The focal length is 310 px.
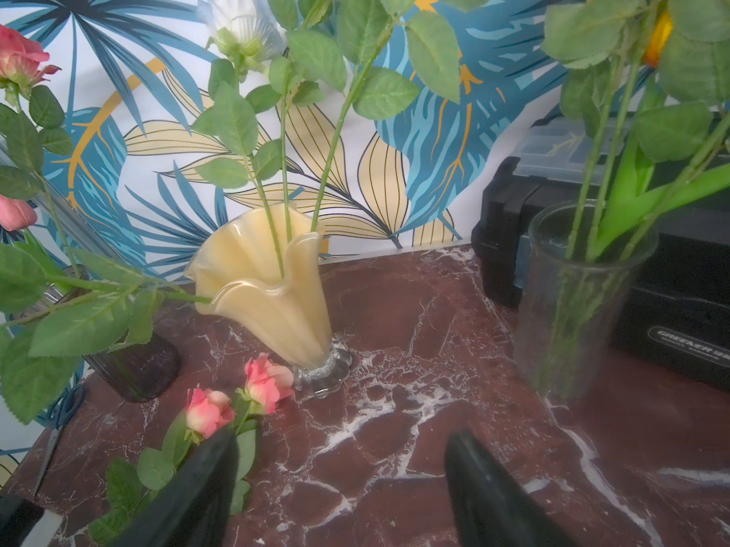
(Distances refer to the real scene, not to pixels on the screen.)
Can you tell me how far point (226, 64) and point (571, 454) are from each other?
0.525 meters

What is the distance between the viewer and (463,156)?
1.650 ft

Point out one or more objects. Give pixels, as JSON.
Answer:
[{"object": "clear glass vase", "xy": [573, 304]}]

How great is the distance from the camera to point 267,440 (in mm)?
403

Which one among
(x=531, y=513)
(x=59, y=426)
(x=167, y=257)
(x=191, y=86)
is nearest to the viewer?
(x=531, y=513)

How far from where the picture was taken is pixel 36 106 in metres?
0.336

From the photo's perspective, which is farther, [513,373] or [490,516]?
[513,373]

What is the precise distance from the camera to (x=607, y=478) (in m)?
0.313

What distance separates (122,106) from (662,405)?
0.807 m

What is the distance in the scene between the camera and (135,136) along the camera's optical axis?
0.501m

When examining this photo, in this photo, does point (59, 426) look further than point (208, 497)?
Yes

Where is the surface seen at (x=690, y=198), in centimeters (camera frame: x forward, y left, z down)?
(22.2, -21.3, -4.6)

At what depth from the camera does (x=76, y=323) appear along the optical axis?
0.168m

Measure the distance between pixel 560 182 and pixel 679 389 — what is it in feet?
0.776

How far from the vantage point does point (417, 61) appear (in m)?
0.198

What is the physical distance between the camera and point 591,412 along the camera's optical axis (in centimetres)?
35.1

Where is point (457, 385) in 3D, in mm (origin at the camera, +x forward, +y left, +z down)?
(400, -114, 131)

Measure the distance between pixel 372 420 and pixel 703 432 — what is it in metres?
0.320
